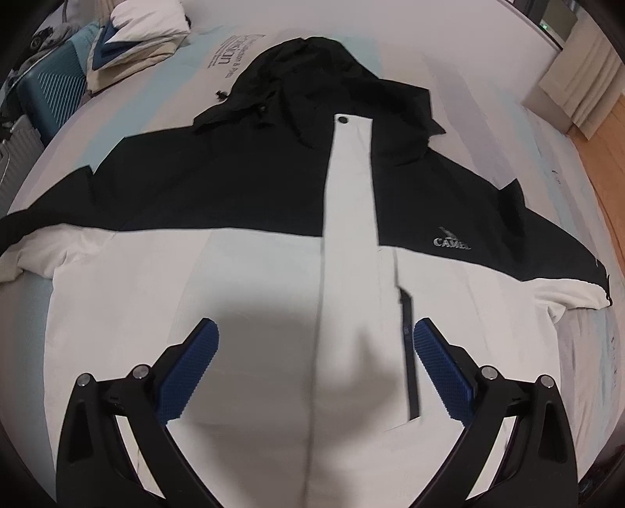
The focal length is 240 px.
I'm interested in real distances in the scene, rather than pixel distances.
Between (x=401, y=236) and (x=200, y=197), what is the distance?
0.21m

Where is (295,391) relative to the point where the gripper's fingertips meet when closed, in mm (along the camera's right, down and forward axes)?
(-19, 64, 24)

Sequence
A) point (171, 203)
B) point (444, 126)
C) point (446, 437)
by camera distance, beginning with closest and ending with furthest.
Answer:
1. point (446, 437)
2. point (171, 203)
3. point (444, 126)

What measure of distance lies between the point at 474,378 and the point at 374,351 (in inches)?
4.66

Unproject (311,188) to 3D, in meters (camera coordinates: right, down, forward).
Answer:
(-0.009, -0.069, 0.240)

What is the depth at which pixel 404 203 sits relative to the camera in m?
0.26

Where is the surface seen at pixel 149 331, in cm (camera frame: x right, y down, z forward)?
(-14.0, 6.3, 15.0)

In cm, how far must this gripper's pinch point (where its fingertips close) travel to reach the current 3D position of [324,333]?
5.4

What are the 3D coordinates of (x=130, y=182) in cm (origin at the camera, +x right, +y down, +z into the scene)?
(-23.5, -8.9, 21.4)

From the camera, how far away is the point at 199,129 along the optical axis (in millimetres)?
270

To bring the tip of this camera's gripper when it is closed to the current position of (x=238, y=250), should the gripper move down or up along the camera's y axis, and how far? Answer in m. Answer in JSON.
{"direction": "up", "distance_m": 0.040}

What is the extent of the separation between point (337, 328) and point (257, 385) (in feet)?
0.25

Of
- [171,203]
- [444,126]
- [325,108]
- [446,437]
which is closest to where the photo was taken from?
[446,437]

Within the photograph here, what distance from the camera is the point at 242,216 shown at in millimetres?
215

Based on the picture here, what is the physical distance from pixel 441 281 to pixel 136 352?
0.29 metres

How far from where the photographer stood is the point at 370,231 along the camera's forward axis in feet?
0.74

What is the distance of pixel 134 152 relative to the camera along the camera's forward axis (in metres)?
0.24

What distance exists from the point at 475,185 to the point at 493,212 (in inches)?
2.09

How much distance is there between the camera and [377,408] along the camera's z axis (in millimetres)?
154

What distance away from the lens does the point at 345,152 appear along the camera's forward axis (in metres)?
0.27

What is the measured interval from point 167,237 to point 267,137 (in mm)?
171

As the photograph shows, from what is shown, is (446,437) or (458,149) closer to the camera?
(446,437)

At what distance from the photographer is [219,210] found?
21.4 cm

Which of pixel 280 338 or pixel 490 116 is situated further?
pixel 490 116

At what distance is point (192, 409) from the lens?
13.2 centimetres

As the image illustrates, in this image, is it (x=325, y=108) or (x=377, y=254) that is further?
(x=325, y=108)

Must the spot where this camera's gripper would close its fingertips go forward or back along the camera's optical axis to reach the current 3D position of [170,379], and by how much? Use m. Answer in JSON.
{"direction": "back", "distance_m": 0.066}
